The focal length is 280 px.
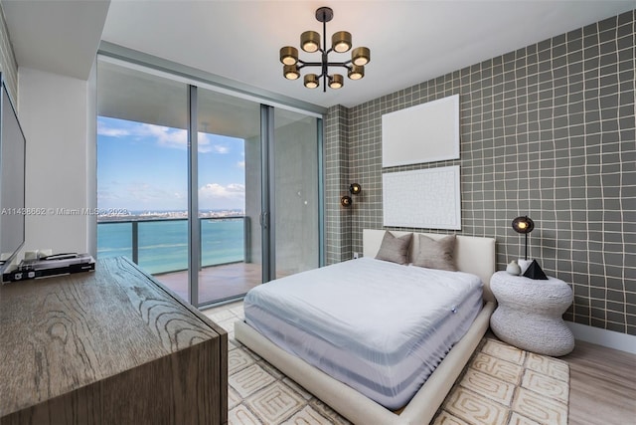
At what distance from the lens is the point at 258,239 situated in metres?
3.98

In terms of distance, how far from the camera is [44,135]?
2.20 m

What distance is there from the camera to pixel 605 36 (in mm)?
2459

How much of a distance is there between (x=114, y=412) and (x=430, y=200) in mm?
3629

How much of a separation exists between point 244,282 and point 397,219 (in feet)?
7.72

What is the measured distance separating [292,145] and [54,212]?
2.95 meters

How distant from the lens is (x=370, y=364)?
60.9 inches

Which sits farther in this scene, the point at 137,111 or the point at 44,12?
the point at 137,111

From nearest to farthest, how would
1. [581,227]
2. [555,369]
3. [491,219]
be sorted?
[555,369], [581,227], [491,219]

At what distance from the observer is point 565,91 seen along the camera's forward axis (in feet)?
8.76

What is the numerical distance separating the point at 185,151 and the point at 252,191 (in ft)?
3.30

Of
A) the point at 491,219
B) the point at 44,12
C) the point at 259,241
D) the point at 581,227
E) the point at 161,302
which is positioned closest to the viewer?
the point at 161,302

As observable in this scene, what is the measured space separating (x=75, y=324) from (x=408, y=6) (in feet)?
9.34

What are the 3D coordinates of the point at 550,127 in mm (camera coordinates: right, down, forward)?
(2330, -848, 2762)

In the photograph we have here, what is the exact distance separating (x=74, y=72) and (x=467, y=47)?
3616 millimetres

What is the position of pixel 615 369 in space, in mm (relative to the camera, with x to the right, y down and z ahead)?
(2295, 1211, 2121)

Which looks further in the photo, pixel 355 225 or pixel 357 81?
pixel 355 225

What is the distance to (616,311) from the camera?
8.04ft

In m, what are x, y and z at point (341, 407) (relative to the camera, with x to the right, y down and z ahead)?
(0.14, 1.16, 1.64)

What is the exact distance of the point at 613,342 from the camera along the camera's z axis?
245 cm

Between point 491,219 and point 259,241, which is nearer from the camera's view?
point 491,219

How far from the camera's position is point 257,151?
396 cm

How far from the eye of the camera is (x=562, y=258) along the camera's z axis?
2.69 metres
